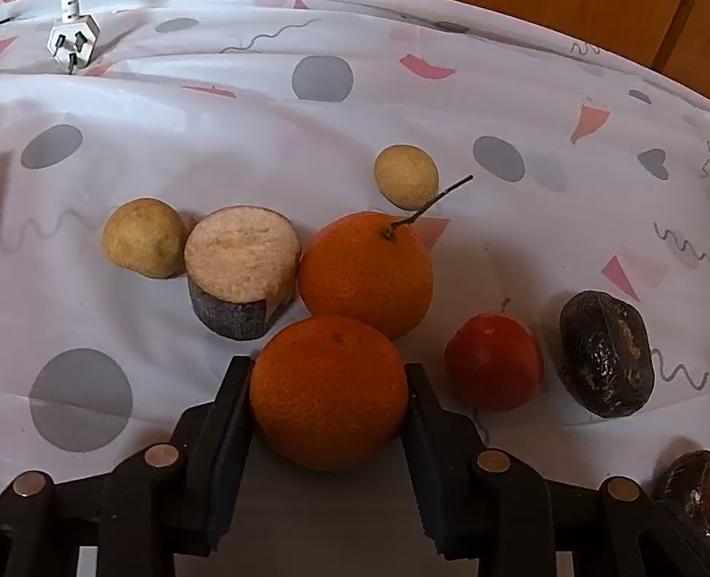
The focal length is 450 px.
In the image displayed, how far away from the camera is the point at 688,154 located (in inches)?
10.07

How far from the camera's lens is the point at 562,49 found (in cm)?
32.1

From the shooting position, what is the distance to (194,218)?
0.15m

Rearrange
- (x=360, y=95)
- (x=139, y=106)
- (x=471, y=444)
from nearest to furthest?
(x=471, y=444), (x=139, y=106), (x=360, y=95)

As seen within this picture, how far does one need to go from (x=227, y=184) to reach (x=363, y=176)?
57 mm

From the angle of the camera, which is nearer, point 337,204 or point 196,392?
point 196,392

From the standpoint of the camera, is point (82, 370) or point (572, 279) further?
point (572, 279)

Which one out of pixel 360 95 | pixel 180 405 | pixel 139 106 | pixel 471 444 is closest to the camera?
pixel 471 444

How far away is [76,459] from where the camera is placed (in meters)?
0.09

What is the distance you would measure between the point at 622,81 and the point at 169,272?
414 millimetres

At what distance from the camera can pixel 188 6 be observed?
0.26 m

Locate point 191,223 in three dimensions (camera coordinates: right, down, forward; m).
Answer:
(-0.058, -0.023, 0.150)

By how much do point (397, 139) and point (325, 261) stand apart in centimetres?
10.9

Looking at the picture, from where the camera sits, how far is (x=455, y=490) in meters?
0.08

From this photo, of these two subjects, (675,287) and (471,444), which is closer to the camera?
(471,444)

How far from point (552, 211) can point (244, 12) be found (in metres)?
0.24

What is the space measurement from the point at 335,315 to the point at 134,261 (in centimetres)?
6.2

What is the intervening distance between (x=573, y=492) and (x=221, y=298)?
95 mm

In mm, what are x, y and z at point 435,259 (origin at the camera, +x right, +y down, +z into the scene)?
(30, -11, 168)

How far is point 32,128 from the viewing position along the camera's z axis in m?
0.16

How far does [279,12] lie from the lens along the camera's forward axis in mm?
272

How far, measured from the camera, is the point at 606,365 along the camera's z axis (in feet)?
0.41

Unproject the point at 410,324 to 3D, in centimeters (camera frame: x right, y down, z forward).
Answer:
(1.6, 1.1, 12.9)
